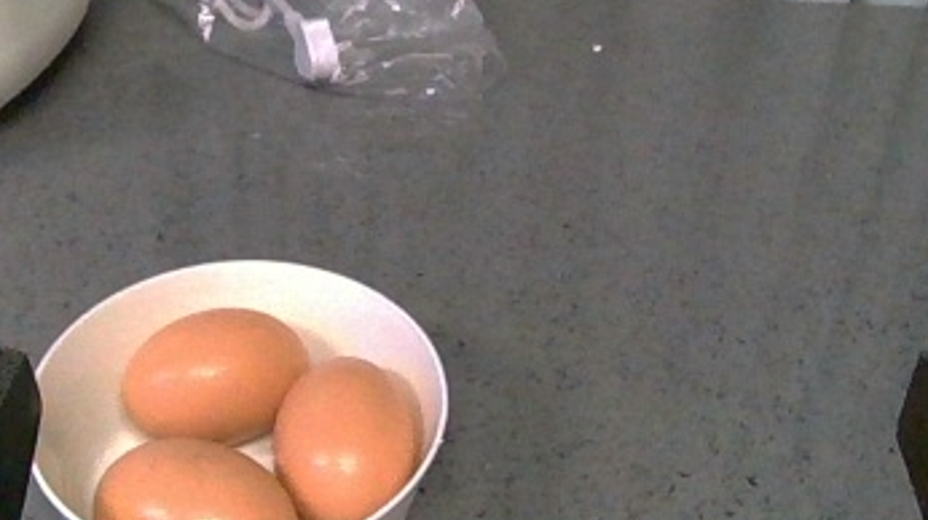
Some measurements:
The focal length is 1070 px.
How far must the end effector move forward until its tips are level with the white bowl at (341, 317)? No need to be exact.
=> About 196mm.
Find the left/right offset of the white bowl relative to the tips of the gripper. No need to be exact.
=> Roughly 16mm to the left for the white bowl.
